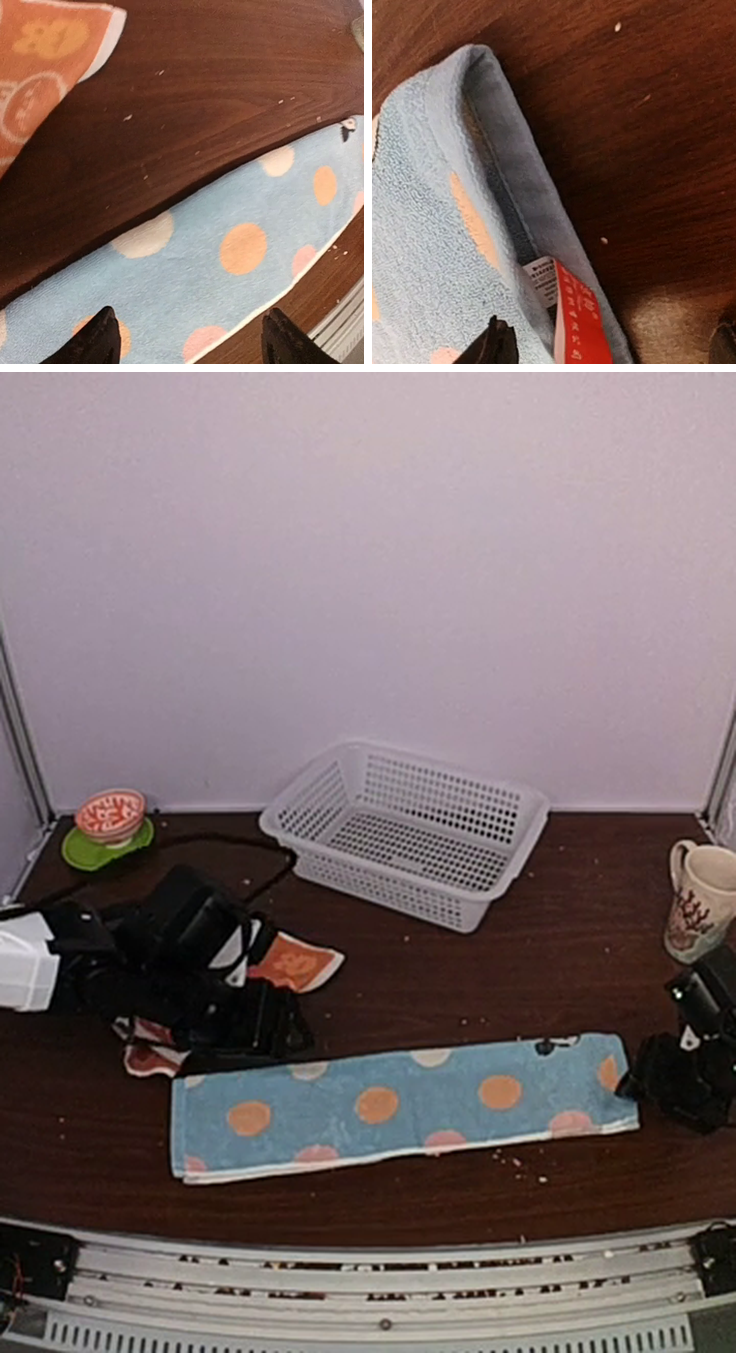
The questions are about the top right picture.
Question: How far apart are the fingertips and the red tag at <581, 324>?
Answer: About 0.016 m from the red tag at <581, 324>.

